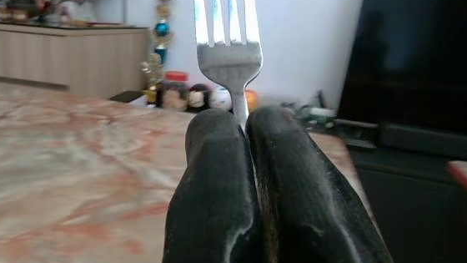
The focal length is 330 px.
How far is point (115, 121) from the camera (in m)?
0.765
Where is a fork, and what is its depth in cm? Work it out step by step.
Pixel: (232, 63)
Edges: (196, 44), (258, 36)
Size in pixels = √((258 - 196)² + (44 - 36)²) = 63 px
Real size ≈ 2.4 cm
Depth = focal length × real size / size in pixels = 330 × 2.4 / 63 = 12.6 cm
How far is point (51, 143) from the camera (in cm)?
59.7
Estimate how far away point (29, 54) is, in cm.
105.8
